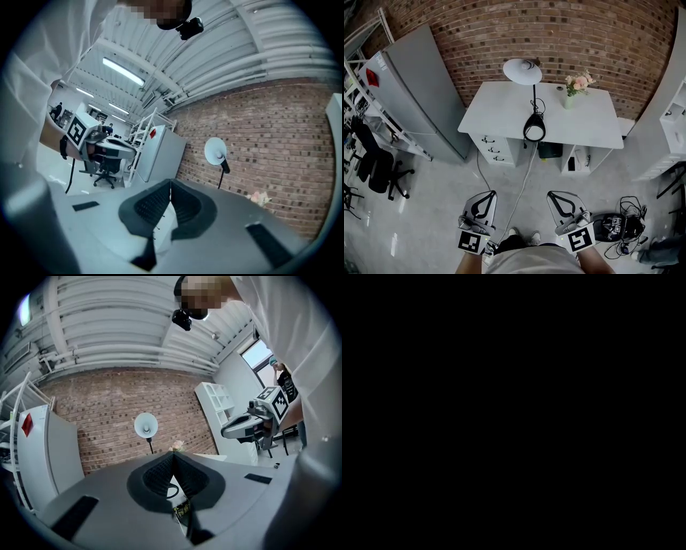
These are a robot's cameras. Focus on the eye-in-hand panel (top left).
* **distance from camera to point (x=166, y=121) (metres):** 1.88
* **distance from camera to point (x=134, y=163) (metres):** 1.40
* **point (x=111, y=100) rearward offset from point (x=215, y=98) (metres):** 2.15
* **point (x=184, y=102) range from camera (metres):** 2.07
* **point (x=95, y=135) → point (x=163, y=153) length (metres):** 1.03
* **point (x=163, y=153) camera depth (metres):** 1.16
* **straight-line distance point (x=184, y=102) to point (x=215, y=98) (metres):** 0.85
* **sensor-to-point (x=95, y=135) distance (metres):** 0.16
